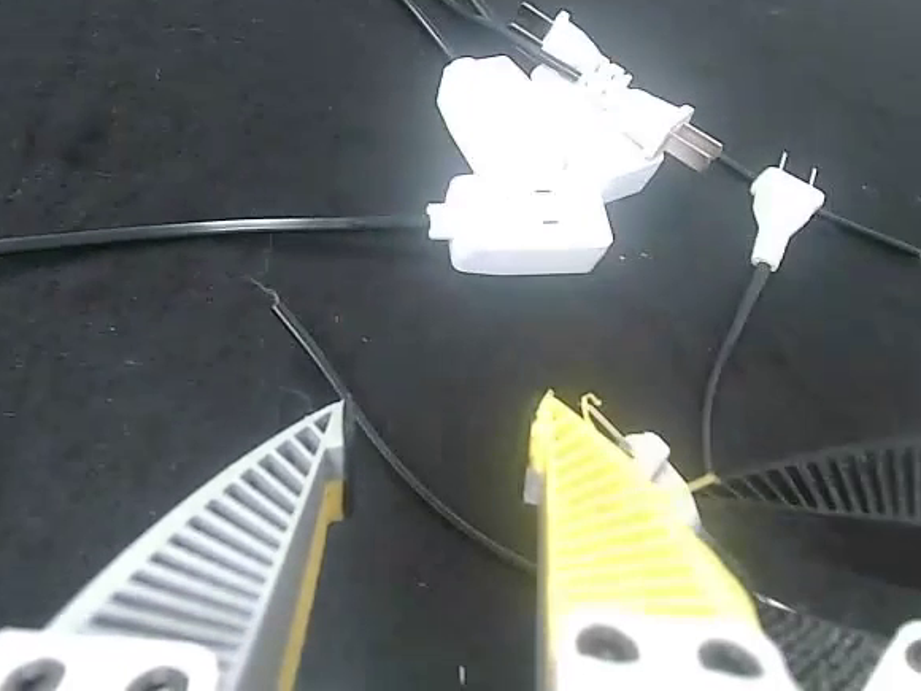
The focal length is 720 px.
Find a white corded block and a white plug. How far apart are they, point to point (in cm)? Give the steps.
White corded block: pixel (502, 229), depth ≈ 22.2 cm
White plug: pixel (785, 202), depth ≈ 26.4 cm
Offset in the image plane ≈ 10.8 cm
Depth offset = 26.4 - 22.2 = 4.2 cm
Distance = √(offset in the image plane² + depth offset²) = √(10.8² + 4.2²) = 11.6 cm
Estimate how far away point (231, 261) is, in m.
0.217
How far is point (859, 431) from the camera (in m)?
0.233
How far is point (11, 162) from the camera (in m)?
0.218
